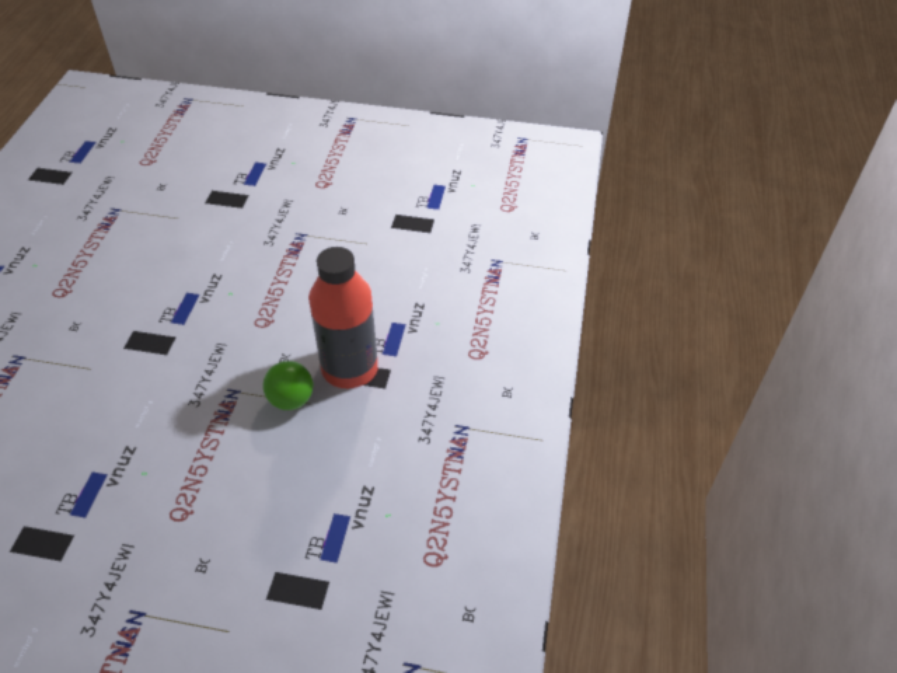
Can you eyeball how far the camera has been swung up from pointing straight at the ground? About 40 degrees.
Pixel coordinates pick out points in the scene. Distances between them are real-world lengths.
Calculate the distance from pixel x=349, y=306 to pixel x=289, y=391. About 9.4 centimetres.
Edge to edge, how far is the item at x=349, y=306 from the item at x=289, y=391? About 1.5 centimetres.
